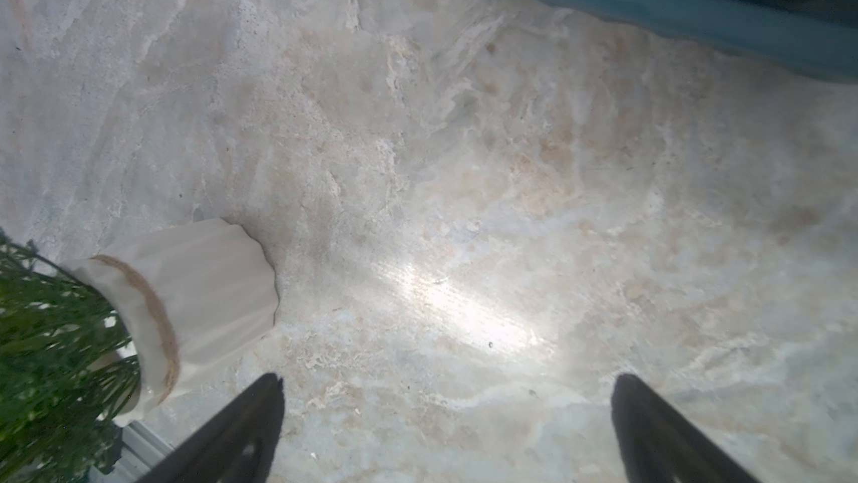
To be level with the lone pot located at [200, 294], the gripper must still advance 0.080 metres.
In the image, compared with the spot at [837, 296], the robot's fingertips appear lower.
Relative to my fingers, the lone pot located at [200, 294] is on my left.
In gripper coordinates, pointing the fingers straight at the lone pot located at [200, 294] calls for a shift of 0.140 metres to the left and 0.037 metres down.
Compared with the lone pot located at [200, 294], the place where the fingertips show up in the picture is lower.
